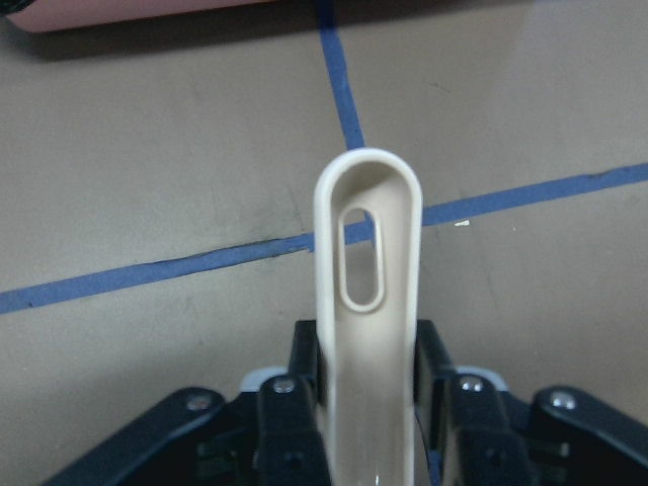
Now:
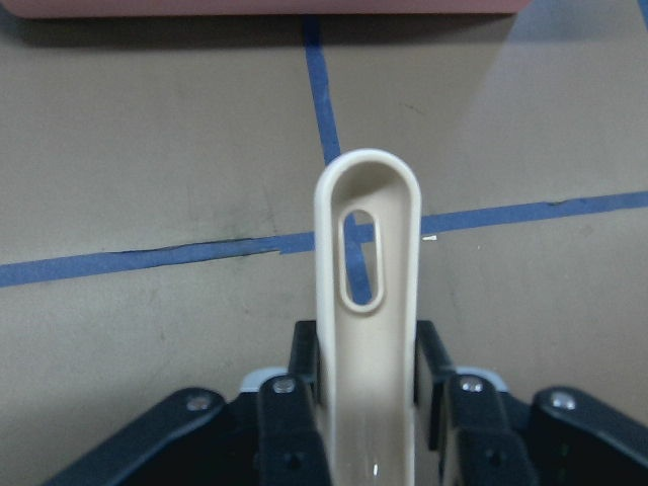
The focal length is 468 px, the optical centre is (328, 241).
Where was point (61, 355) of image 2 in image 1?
[107, 367]
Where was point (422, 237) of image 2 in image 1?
[454, 223]
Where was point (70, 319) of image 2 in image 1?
[112, 332]
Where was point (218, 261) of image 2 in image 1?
[248, 264]
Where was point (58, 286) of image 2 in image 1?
[97, 300]
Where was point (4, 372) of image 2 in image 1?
[57, 386]
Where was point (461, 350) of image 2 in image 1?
[498, 336]
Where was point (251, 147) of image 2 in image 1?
[272, 144]
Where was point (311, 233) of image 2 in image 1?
hidden
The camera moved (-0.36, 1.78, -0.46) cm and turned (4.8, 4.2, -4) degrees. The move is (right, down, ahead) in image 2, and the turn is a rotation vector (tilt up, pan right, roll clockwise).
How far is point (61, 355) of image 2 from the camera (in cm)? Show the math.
Same point in image 1: (107, 367)
Lens distortion: small
Without the rotation = (107, 367) rotated by (-4.8, -4.2, 4) degrees = (47, 398)
Disparity in y = 398 - 355 = 43 px
Pixels from centre = 398 - 241 = 157 px
Depth = (focal length * move down - pixels from centre * move ahead) / disparity = (468 * 1.78 - 157 * (-0.46)) / 43 = (833.04 - (-72.22)) / 43 = 905.26 / 43 = 21.1 cm
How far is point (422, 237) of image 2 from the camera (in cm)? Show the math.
Same point in image 1: (454, 223)
Lens distortion: small
Without the rotation = (454, 223) rotated by (-4.8, -4.2, 4) degrees = (418, 270)
Disparity in y = 270 - 237 = 33 px
Pixels from centre = 270 - 241 = 29 px
Depth = (focal length * move down - pixels from centre * move ahead) / disparity = (468 * 1.78 - 29 * (-0.46)) / 33 = (833.04 - (-13.34)) / 33 = 846.38 / 33 = 25.6 cm
